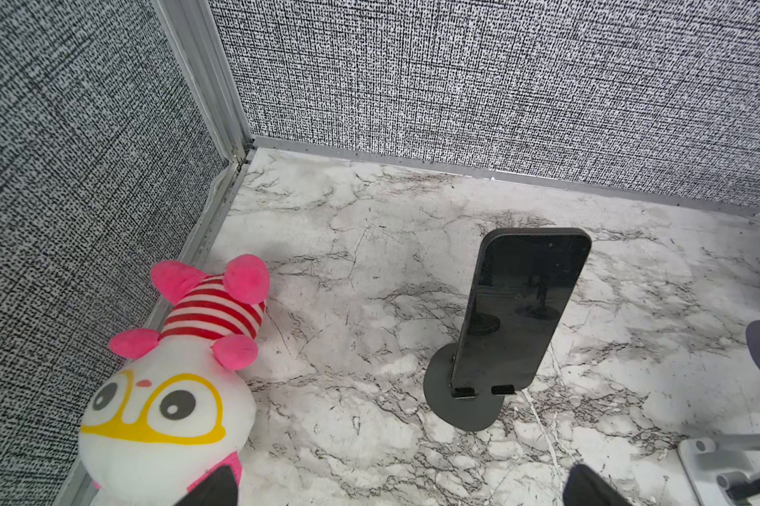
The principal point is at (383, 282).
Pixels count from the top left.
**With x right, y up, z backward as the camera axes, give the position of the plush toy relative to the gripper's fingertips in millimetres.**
-164, -31, -146

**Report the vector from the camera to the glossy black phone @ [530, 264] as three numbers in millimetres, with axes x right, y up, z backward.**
84, 18, -215

